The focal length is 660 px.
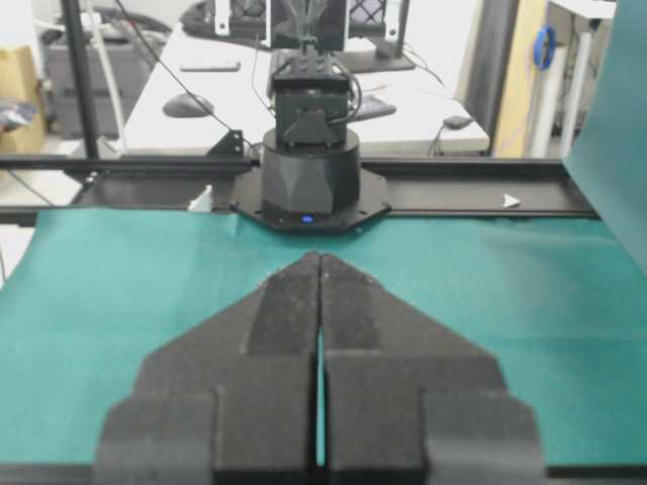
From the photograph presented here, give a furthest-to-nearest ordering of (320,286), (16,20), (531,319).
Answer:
1. (16,20)
2. (531,319)
3. (320,286)

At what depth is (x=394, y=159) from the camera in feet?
3.153

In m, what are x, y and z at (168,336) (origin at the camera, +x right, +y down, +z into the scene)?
(-0.139, 0.078, 0.603)

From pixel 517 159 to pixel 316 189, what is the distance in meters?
0.362

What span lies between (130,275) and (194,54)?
3.162ft

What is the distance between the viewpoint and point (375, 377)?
0.089 m

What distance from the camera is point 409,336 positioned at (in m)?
0.102

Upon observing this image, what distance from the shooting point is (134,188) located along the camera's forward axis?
0.885 metres

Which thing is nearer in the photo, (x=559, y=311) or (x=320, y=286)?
(x=320, y=286)

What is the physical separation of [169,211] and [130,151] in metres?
0.254

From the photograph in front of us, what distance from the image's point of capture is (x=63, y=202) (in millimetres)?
877

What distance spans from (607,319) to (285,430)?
634mm

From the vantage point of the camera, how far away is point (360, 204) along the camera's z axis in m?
0.807

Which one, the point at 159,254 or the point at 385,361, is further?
the point at 159,254

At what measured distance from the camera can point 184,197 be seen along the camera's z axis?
863mm

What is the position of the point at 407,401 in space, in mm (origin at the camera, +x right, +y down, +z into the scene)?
(11, 19, 82)

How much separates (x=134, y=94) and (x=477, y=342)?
2.910m

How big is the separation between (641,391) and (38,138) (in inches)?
125.60

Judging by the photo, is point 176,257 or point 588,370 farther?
point 176,257

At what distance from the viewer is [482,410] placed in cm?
8.0

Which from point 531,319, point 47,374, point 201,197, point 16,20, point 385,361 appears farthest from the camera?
point 16,20

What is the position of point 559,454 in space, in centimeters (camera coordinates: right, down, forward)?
(18.2, 15.4, 49.9)

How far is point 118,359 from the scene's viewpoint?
22.63 inches
